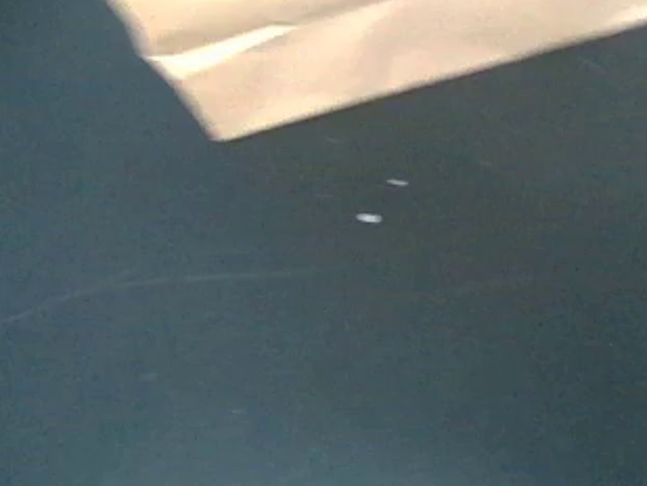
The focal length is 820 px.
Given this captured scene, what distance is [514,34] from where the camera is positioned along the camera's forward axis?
299 millimetres

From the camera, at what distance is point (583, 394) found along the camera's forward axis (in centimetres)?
26.6

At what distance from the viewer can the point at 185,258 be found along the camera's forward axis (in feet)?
1.046

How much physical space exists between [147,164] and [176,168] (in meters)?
0.014

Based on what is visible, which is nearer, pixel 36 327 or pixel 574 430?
pixel 574 430

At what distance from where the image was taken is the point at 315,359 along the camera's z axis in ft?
0.958

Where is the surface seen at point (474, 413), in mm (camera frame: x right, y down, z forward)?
(51, 57, 272)

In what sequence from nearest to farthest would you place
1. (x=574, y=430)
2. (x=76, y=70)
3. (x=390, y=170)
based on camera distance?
1. (x=574, y=430)
2. (x=390, y=170)
3. (x=76, y=70)

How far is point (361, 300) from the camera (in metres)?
0.296

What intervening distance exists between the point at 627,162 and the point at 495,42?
0.064 meters

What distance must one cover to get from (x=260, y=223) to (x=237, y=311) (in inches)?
1.40

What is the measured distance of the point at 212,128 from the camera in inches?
12.70

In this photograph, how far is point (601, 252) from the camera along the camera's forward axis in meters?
0.282

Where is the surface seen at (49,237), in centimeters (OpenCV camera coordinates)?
(-11.2, -0.2, 33.7)

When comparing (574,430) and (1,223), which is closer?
(574,430)

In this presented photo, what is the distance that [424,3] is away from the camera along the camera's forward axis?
27.3cm

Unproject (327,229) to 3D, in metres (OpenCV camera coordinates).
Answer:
(0.002, -0.005, 0.309)

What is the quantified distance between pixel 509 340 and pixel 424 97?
10.2 centimetres

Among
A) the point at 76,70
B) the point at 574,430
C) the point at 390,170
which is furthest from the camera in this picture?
the point at 76,70

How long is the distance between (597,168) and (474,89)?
0.186 ft

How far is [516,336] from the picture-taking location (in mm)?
278

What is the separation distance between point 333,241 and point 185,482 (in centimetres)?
10.2
